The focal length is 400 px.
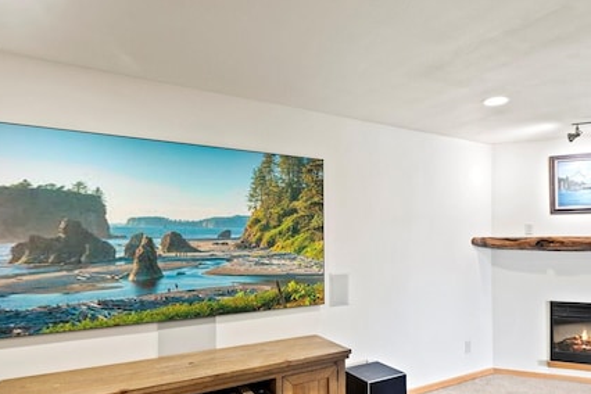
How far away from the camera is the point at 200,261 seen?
2757 millimetres

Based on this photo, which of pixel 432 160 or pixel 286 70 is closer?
pixel 286 70

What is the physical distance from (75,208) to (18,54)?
0.87 m

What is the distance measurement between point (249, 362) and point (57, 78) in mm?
1985

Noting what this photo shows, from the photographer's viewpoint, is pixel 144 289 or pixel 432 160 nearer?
pixel 144 289

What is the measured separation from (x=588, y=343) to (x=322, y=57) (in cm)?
388

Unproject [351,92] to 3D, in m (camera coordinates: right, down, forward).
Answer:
(0.40, -0.72, 2.81)

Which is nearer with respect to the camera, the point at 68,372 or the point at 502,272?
the point at 68,372

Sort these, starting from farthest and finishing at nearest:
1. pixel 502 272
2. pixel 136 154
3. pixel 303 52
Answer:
pixel 502 272, pixel 136 154, pixel 303 52

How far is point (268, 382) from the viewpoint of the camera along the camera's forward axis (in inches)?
97.6

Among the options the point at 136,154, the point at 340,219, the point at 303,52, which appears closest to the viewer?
the point at 303,52

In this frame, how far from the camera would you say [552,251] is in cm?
388

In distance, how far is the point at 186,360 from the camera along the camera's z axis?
2494mm

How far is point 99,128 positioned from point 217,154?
27.8 inches

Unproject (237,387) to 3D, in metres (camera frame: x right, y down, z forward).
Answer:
(-0.36, 1.21, 2.50)

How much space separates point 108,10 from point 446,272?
11.2 feet

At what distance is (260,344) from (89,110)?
185 centimetres

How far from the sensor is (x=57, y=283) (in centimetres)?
238

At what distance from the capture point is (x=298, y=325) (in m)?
3.05

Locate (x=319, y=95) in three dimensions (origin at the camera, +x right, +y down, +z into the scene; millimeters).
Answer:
(184, -711, 2889)

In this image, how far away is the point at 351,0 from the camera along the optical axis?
1.73m

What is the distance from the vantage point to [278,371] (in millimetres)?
2400

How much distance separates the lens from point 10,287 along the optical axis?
230 centimetres
